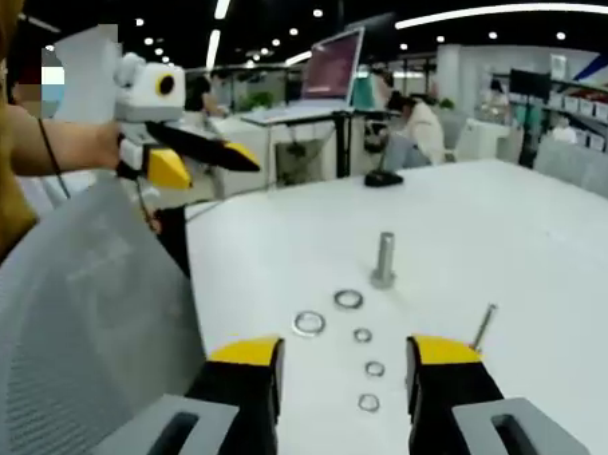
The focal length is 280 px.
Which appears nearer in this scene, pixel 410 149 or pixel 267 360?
pixel 267 360

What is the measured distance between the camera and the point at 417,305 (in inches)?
11.56

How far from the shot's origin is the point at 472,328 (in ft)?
0.810

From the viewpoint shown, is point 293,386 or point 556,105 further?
point 556,105

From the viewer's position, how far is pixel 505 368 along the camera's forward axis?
19.2 cm

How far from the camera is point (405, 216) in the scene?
0.511 m

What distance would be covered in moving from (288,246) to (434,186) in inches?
17.75

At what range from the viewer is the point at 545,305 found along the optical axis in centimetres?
24.8

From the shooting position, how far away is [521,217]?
0.479 meters

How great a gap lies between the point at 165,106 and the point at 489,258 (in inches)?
18.07

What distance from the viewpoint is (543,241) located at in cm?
38.0

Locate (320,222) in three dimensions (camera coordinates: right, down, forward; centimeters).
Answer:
(3.0, -0.8, 50.4)

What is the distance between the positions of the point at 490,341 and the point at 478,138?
304.4cm

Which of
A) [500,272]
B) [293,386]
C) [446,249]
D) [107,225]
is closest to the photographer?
[293,386]

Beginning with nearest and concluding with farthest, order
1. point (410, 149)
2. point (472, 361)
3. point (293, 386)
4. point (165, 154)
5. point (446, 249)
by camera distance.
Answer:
1. point (472, 361)
2. point (165, 154)
3. point (293, 386)
4. point (446, 249)
5. point (410, 149)

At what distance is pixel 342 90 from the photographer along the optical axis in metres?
0.729

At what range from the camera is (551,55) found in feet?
8.157

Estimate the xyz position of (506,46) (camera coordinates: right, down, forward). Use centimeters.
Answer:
(329.7, -302.2, 308.3)

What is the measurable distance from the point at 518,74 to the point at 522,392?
3.714 meters

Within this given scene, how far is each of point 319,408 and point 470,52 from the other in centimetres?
559.1

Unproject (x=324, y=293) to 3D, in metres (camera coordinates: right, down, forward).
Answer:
(0.023, 0.078, 0.327)

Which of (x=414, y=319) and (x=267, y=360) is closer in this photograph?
(x=267, y=360)

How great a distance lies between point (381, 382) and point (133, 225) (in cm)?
32.8
